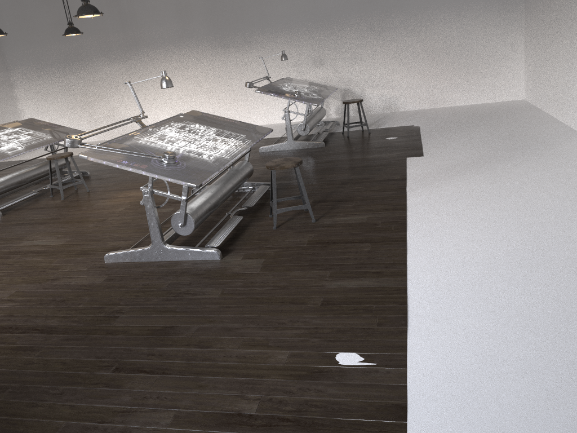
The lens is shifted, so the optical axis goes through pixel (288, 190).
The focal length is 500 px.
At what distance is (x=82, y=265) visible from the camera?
3.96 meters

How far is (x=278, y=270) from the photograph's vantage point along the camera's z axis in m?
3.39

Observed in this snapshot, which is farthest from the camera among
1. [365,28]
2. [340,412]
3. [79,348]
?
[365,28]

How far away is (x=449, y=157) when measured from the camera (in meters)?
5.68

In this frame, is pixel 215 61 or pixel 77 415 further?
pixel 215 61

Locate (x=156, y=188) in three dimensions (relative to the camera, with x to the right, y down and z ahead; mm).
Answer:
(-1612, -29, 6087)

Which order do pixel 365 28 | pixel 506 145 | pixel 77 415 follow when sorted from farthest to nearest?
1. pixel 365 28
2. pixel 506 145
3. pixel 77 415

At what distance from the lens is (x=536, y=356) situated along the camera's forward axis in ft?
7.24

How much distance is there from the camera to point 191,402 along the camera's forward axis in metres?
2.21

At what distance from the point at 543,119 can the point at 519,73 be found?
2040 millimetres

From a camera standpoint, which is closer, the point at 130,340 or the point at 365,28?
the point at 130,340

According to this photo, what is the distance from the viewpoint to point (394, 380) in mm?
2179

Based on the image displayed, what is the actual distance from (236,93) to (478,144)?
527 cm

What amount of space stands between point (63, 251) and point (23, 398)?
2099 millimetres

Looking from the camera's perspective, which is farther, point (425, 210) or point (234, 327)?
point (425, 210)

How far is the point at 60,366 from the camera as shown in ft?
8.59

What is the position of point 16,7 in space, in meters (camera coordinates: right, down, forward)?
(-5.67, -3.80, 10.38)

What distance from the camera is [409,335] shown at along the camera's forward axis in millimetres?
2486

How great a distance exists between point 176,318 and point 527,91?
7.69m

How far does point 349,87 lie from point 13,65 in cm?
726

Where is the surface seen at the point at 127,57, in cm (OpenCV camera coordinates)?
(-328, -271, 1017)

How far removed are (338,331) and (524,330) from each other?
896mm

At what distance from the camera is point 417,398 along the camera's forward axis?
6.73 feet
